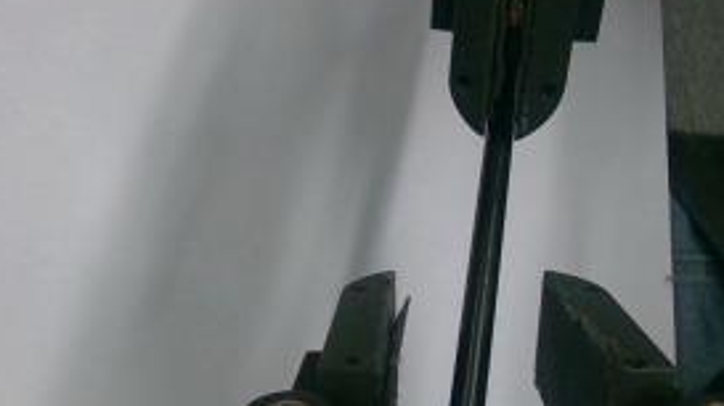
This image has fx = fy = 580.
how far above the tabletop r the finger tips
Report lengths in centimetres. 8.4 cm
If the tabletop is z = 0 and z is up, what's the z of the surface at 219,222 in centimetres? 0.0 cm
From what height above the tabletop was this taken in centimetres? 19.3 cm
